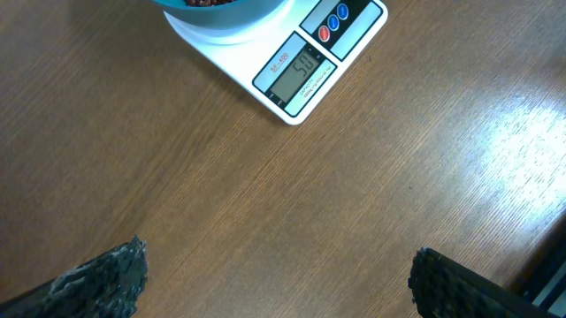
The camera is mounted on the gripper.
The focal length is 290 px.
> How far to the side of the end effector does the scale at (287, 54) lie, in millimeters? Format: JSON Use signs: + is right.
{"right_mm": 4}
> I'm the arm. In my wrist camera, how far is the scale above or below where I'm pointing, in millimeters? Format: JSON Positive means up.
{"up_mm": 41}
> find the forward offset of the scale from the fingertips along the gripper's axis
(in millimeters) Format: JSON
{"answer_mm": 228}
